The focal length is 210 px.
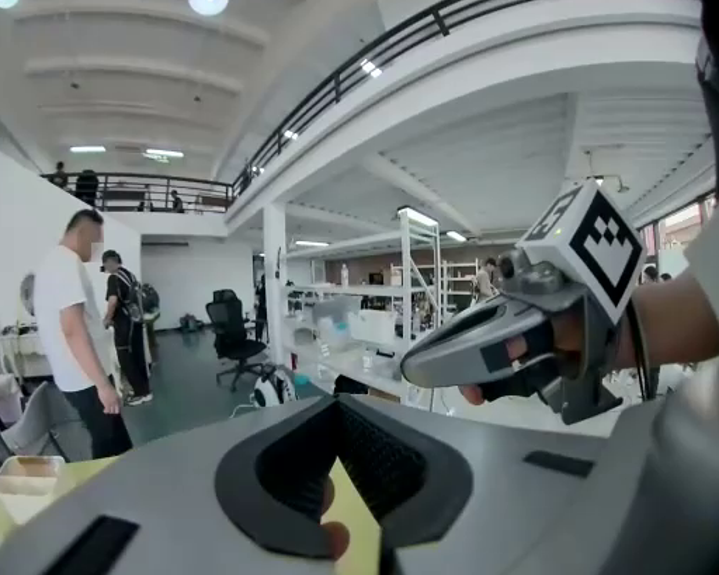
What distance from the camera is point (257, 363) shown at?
2.645m

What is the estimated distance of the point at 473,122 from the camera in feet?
5.284

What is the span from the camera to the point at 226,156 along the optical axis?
4894 millimetres

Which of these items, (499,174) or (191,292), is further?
(191,292)

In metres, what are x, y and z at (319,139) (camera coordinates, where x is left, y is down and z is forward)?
(0.380, -1.540, 1.910)

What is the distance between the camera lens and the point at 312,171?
2.084 metres

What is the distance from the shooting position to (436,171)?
2.647m

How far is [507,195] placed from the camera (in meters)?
3.244

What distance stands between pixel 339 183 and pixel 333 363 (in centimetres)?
253.9

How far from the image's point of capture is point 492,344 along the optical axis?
121 millimetres

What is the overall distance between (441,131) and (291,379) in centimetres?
329.6

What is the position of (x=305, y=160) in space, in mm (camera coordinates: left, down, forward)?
(583, -1448, 2141)

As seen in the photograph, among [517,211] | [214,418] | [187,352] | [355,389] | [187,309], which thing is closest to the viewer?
[214,418]

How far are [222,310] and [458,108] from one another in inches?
125.28

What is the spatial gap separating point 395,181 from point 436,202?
1.175 m

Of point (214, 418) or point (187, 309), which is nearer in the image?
point (214, 418)

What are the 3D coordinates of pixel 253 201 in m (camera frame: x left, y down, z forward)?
(1.782, -1.497, 3.200)

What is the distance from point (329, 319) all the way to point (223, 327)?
54.78 inches

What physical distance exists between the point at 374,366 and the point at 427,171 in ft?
8.395

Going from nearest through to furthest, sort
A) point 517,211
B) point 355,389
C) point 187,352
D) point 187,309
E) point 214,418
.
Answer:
point 214,418 → point 355,389 → point 187,352 → point 517,211 → point 187,309

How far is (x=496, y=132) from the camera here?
170.1 cm

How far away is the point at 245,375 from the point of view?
258.0cm

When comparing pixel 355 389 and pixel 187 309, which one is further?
pixel 187 309
